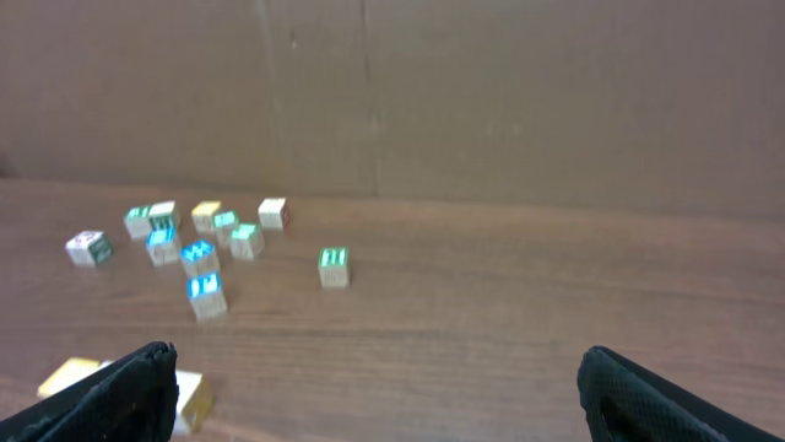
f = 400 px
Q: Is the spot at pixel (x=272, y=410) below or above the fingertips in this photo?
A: Below
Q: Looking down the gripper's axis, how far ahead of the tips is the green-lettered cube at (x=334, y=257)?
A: Approx. 0.297 metres
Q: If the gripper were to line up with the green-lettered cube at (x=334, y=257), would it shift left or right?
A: Left
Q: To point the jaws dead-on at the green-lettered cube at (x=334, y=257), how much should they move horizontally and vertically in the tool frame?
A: 0.060 metres left, then 0.141 metres down
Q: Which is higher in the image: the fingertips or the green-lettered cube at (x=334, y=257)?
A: The green-lettered cube at (x=334, y=257)
